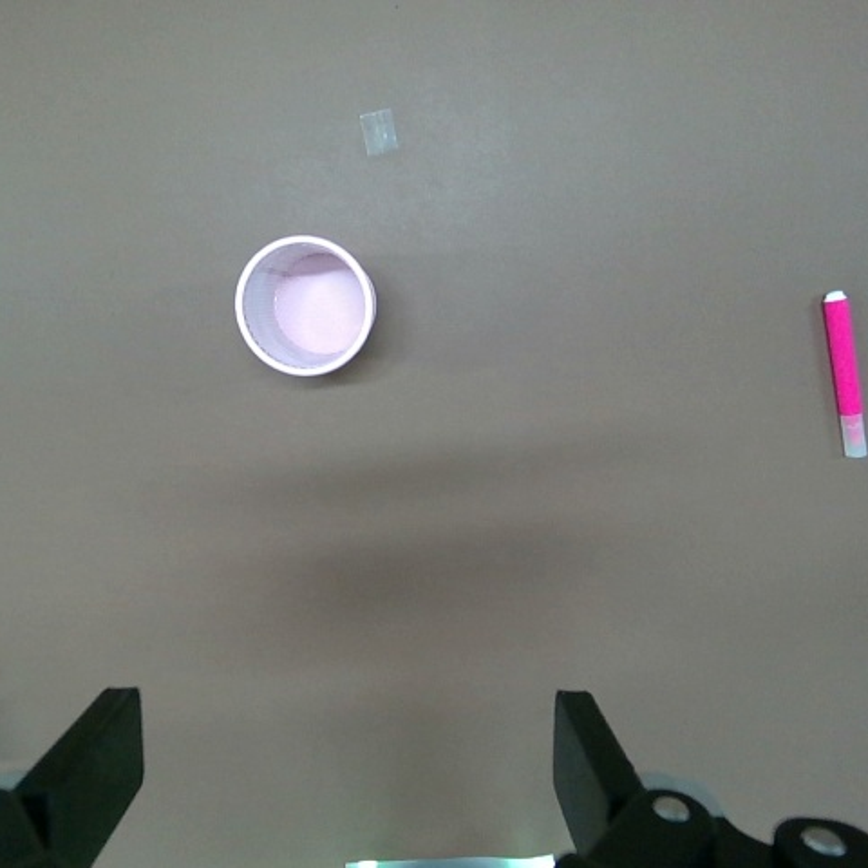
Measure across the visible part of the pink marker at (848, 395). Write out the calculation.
Physical size ≈ 13.3 cm
Opposite edges: (834, 291), (857, 456)
Size in the image = sqrt((857 - 834)^2 + (456 - 291)^2) = 167 px
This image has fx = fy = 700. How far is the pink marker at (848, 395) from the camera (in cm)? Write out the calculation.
Distance from the camera = focal length * physical size / size in the image = 700 * 13.3 / 167 = 55.7 cm
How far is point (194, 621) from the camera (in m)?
0.609
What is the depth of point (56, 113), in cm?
52.7
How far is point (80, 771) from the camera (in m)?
0.122
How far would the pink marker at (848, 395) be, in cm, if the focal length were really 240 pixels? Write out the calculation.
Distance from the camera = focal length * physical size / size in the image = 240 * 13.3 / 167 = 19.1 cm
